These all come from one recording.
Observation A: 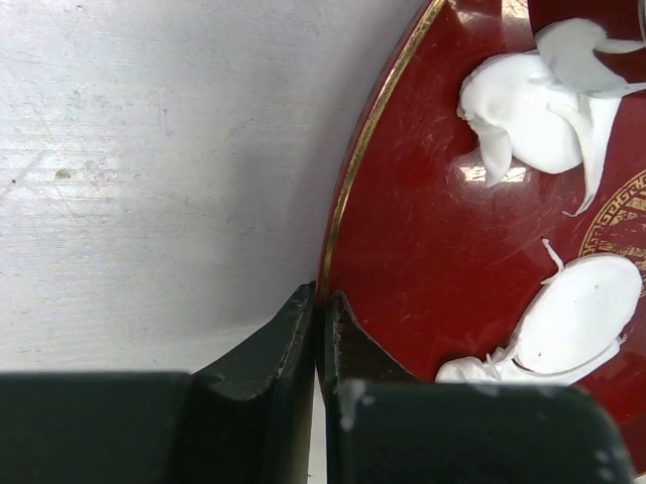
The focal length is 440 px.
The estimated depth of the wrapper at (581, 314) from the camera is 7.3 inches.
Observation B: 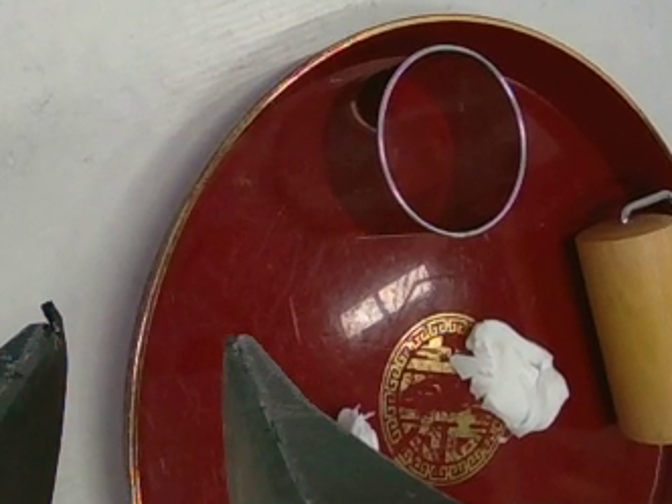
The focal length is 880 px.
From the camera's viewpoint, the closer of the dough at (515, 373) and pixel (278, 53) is pixel (278, 53).
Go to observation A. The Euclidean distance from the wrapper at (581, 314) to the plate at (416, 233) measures 3.8 inches.
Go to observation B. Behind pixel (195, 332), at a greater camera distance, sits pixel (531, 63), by 3.1 inches.
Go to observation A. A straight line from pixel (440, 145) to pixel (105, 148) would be 3.7 inches long.
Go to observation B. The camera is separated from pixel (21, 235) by 10.7 inches.
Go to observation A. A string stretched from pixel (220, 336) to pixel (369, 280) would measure 2.2 inches.
